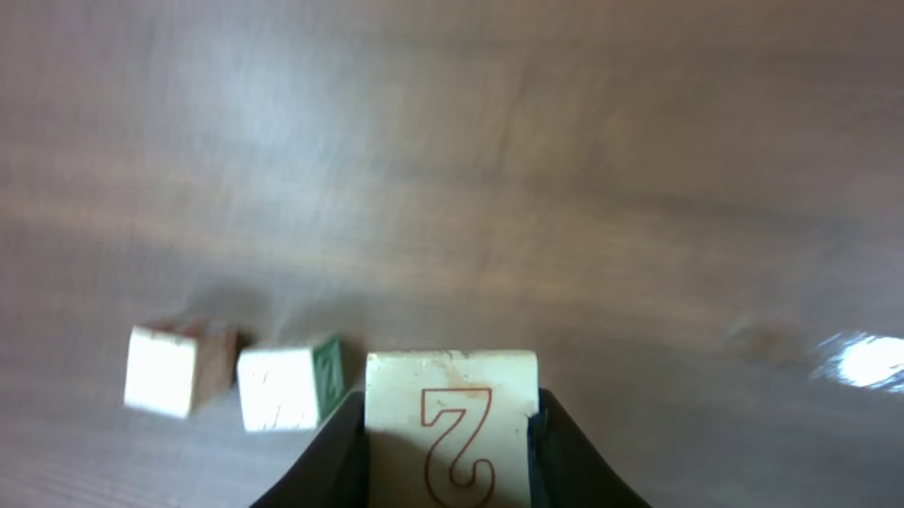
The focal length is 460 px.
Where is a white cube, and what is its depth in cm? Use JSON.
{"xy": [290, 376], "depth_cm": 17.4}
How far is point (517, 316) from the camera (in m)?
0.192
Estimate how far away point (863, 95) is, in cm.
17.1
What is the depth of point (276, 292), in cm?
20.4
